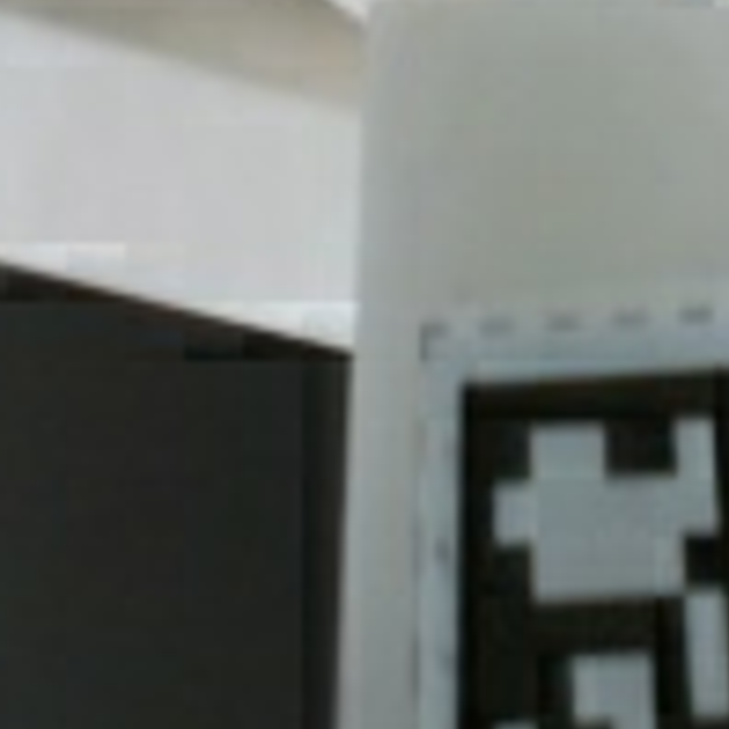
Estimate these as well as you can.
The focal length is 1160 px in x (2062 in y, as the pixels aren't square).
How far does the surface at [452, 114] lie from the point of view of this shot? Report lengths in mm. Its depth is about 88 millimetres.
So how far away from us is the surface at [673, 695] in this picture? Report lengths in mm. The depth is 71 millimetres.
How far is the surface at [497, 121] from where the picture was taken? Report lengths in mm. Close to 87 millimetres.
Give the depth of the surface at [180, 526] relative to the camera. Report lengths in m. Looks like 0.210 metres.
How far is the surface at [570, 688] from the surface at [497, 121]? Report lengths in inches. 1.0 inches
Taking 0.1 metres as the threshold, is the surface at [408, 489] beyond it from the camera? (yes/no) No.
